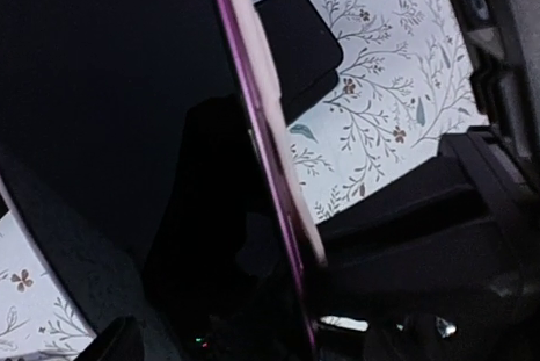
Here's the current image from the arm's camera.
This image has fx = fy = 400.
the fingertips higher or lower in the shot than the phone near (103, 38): lower
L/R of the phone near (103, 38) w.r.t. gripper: left
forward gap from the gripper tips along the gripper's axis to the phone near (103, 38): 0.3 inches
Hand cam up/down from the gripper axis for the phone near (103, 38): up
